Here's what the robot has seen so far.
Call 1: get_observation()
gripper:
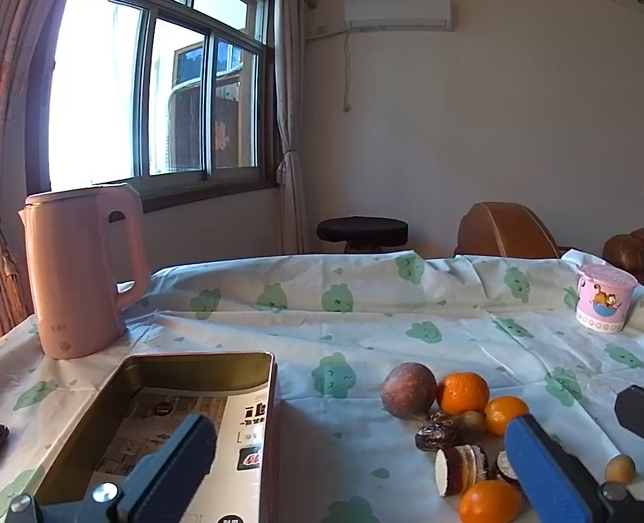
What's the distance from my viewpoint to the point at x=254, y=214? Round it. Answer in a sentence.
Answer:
It's about 224 centimetres away.
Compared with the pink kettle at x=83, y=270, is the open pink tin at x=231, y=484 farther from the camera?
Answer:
nope
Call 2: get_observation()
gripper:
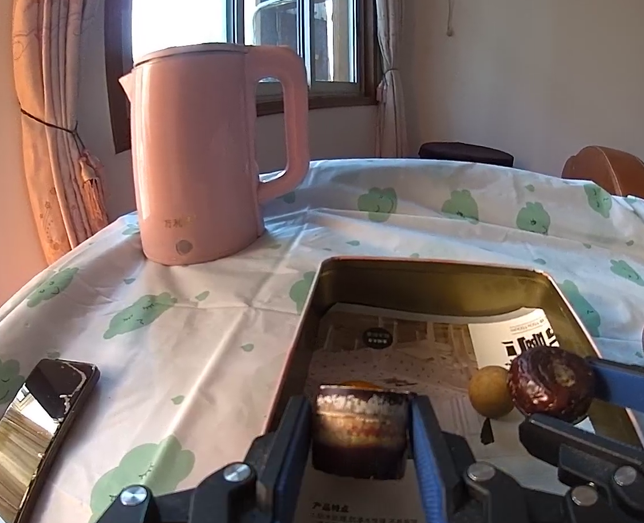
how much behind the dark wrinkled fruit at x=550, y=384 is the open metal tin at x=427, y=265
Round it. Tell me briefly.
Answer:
Roughly 12 centimetres farther from the camera.
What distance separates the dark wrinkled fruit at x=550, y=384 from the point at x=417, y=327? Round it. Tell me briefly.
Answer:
Somewhere around 12 centimetres.
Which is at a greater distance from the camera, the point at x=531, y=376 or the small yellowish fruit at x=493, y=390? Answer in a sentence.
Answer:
The small yellowish fruit at x=493, y=390 sits farther back.
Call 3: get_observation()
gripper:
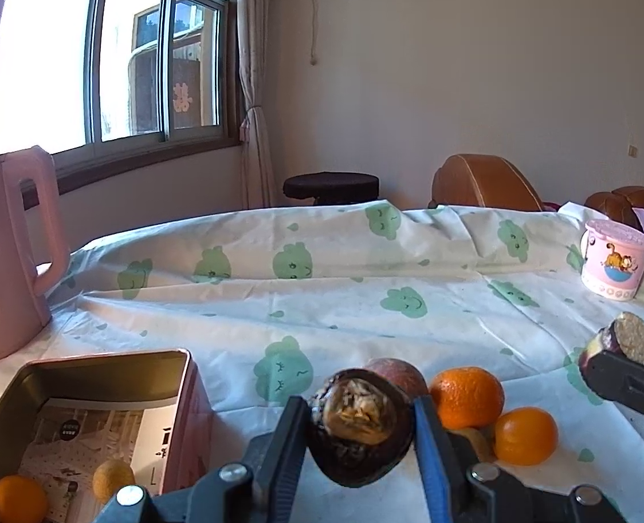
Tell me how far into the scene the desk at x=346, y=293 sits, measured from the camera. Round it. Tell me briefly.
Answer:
Around 35 centimetres.
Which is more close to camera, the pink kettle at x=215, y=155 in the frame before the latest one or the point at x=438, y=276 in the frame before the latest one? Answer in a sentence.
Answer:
The closer one is the point at x=438, y=276 in the frame before the latest one.
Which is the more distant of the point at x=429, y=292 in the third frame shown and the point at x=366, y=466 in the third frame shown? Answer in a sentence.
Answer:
The more distant is the point at x=429, y=292 in the third frame shown.
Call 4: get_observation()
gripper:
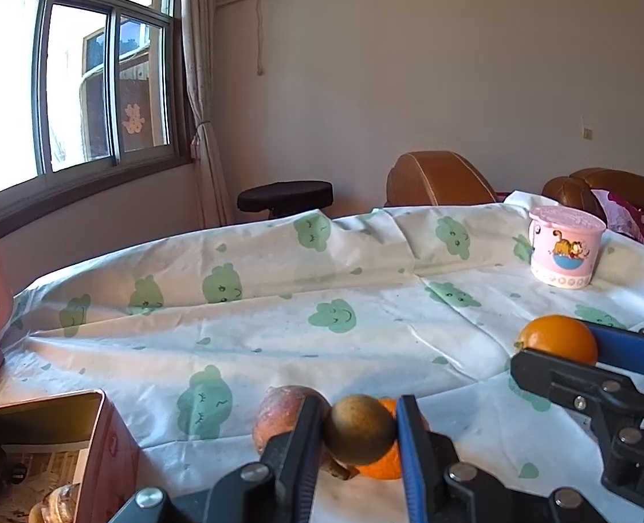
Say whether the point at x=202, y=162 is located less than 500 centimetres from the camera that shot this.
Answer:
yep
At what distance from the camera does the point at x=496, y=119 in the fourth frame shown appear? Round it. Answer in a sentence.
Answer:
The depth is 217 centimetres.
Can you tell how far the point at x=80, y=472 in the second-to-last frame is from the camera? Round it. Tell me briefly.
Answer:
About 15 centimetres from the camera.
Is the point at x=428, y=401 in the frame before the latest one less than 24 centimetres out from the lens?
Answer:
yep
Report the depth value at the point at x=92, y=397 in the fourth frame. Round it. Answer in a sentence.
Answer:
That's 17 centimetres.
